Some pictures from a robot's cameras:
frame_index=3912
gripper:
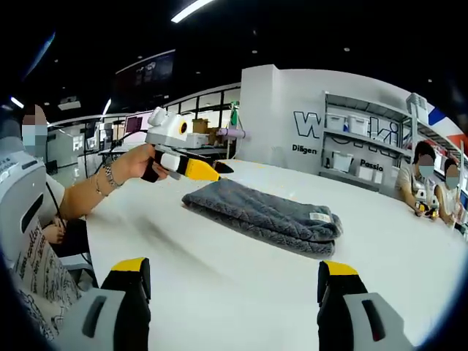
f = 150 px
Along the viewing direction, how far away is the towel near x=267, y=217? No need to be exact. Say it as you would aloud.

twenty-eight centimetres

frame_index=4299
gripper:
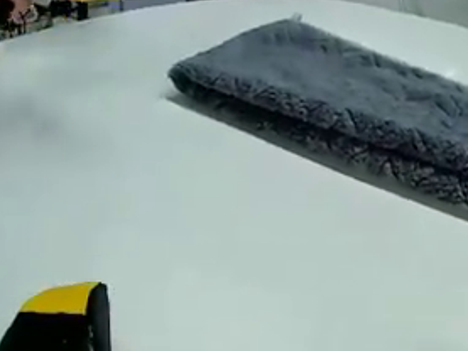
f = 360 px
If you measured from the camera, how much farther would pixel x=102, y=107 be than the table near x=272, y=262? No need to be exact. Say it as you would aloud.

fifteen centimetres

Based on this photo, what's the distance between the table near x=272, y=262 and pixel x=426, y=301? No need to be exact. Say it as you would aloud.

eight centimetres

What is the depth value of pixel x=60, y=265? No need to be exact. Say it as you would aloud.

seventeen centimetres

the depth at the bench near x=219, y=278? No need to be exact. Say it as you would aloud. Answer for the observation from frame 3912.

eighteen centimetres

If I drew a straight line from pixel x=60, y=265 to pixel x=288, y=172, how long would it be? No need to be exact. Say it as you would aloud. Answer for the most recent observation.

fifteen centimetres

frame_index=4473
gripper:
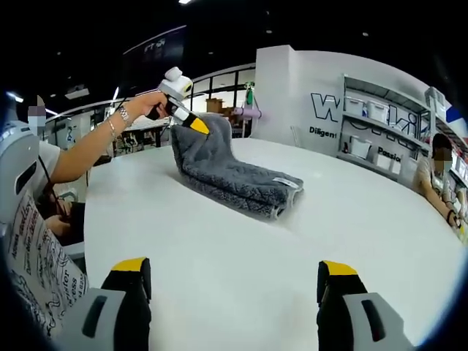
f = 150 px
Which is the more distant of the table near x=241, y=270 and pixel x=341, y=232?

pixel x=341, y=232

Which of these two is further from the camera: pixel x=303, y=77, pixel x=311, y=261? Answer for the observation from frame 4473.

pixel x=303, y=77

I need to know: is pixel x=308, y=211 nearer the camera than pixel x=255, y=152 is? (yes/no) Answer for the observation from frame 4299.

yes

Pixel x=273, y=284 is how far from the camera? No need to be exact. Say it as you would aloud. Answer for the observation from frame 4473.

thirteen centimetres

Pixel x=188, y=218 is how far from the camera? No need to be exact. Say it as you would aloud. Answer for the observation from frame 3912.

thirty-three centimetres

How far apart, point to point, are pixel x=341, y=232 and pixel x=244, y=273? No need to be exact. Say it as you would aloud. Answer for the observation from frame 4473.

seventeen centimetres

